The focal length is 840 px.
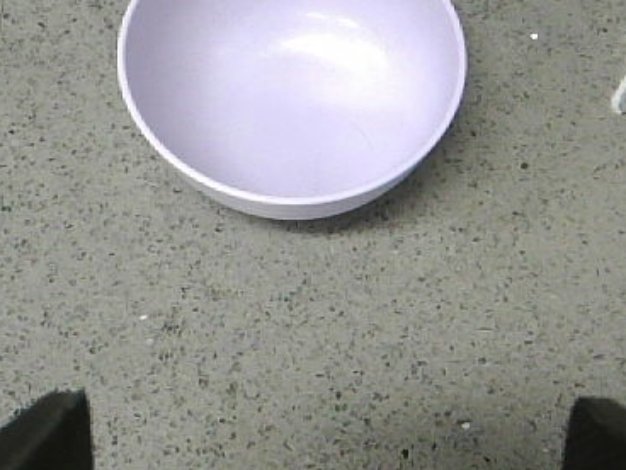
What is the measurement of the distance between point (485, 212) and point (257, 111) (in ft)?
0.354

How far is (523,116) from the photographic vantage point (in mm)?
384

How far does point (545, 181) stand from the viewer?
370mm

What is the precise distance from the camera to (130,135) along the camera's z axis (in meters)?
0.373

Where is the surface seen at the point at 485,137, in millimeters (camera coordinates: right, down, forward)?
(78, -44, 379)

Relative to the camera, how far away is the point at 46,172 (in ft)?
1.198

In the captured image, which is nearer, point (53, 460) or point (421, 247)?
point (53, 460)

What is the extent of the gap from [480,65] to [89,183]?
7.29 inches

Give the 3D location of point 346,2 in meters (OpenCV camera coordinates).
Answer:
(0.015, -0.102, 0.371)

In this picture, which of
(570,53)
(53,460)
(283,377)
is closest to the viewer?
(53,460)

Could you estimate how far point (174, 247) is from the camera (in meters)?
0.352

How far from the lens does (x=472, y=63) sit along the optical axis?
0.395m

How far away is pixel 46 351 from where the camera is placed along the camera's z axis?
1.090 ft

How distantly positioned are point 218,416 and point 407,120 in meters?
0.142

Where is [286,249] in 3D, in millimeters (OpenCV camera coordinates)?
(-11, 6, 352)

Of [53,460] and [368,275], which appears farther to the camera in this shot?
[368,275]

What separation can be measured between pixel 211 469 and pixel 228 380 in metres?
0.034

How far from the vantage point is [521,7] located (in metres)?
0.410

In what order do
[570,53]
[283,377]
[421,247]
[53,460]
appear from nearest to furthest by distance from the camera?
[53,460], [283,377], [421,247], [570,53]

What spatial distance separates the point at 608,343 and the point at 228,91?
19.1 cm

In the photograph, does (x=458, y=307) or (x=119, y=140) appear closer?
(x=458, y=307)

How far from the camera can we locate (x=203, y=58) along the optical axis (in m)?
0.365
